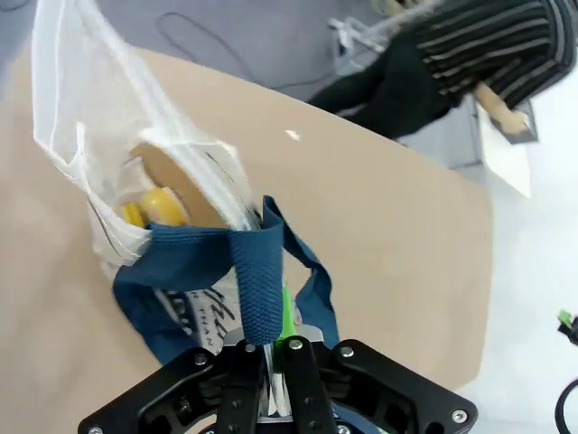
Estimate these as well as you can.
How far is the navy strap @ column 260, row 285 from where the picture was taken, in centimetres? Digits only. 11.2
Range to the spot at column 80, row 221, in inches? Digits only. 12.8
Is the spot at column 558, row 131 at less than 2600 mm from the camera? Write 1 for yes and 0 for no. 1
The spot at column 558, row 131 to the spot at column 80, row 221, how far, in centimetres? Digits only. 169.4
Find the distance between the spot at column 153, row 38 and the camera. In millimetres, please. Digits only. 1233
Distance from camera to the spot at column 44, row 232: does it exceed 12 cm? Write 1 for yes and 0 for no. 1
